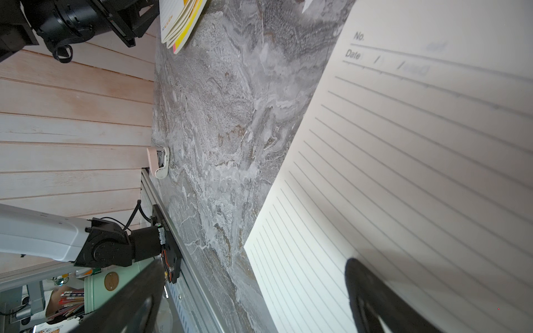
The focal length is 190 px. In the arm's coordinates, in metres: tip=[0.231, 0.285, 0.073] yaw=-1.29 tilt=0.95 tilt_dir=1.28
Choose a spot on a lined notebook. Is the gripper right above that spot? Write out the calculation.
Lined notebook: pixel (402, 186)
Going straight down, the gripper lands at: (321, 239)
Offset right in the picture ≈ 0.047 m
Offset up in the picture ≈ 0.041 m
Picture right, in the arm's axes = (cos(yaw), sin(yaw)) = (cos(-1.29), sin(-1.29)) = (0.277, -0.961)
Picture up, in the arm's axes = (-sin(yaw), cos(yaw)) = (0.961, 0.277)
Move = offset right × picture right + offset up × picture up = 0.047 × (0.277, -0.961) + 0.041 × (0.961, 0.277) = (0.052, -0.034) m
Goal = tip + move = (0.231, 0.285) + (0.052, -0.034) = (0.283, 0.251) m
Distance to move = √(0.052² + (-0.034)²) = 0.062 m
Lined up (within 0.02 m)? 0.062 ≥ 0.02, so no
